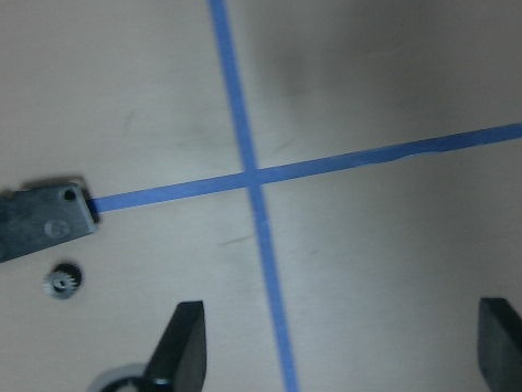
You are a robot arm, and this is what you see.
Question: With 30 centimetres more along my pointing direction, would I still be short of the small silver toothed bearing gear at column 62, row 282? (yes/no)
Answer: No.

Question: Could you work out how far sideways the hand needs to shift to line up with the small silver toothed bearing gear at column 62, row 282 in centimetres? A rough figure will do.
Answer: 17 centimetres left.

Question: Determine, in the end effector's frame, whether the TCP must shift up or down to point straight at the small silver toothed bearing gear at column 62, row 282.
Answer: Down.

